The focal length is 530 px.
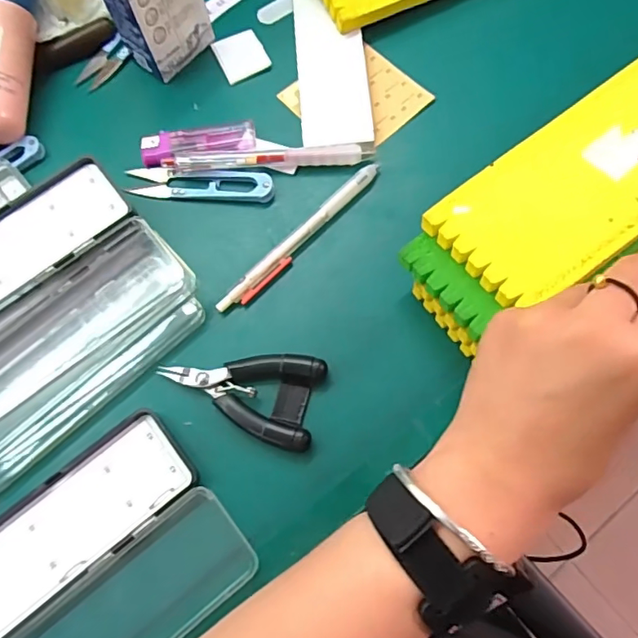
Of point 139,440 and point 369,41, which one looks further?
point 369,41

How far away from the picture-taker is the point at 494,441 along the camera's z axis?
0.760 feet

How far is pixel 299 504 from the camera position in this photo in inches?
11.34

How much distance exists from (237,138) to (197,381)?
0.173m

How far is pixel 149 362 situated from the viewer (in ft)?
1.041

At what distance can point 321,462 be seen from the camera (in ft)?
0.971

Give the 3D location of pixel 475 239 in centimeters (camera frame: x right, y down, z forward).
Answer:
(8.3, -4.2, 28.3)

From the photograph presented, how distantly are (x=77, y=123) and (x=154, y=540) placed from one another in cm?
30.4

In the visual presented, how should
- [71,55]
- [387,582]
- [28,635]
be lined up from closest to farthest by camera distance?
[387,582]
[28,635]
[71,55]

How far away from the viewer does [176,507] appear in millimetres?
286

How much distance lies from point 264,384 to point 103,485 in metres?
0.107

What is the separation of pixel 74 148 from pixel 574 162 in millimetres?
341

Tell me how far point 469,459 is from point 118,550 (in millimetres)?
191

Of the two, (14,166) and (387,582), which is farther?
(14,166)

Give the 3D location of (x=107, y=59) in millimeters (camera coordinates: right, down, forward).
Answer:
(-164, -201, 406)

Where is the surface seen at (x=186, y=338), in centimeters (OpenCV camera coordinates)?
(-8.3, 1.2, 32.6)

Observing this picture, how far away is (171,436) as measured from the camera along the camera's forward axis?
30.2cm

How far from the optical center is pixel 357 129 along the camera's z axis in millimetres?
360

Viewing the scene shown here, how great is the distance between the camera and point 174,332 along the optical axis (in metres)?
0.322

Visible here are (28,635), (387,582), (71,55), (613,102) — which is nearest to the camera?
(387,582)

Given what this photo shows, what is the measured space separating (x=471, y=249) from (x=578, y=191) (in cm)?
6.8

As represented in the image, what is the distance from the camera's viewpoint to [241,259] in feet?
1.120

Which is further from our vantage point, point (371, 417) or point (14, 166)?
point (14, 166)
